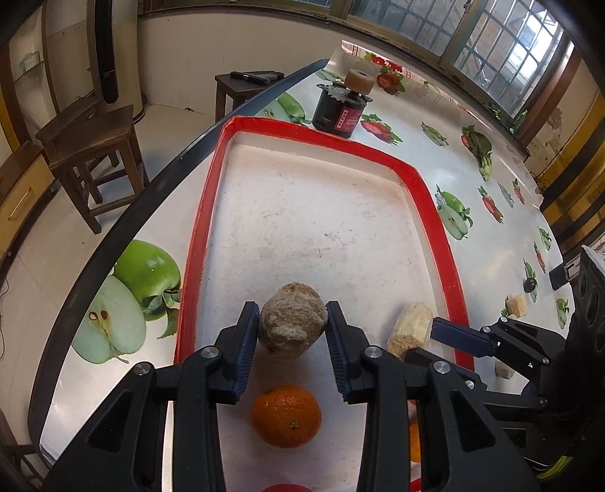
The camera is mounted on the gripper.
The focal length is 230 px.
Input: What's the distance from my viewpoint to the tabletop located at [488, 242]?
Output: 10.1 in
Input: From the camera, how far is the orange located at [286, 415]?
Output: 3.5 in
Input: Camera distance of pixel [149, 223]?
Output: 5.4 in
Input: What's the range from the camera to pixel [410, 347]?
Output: 5.0 in
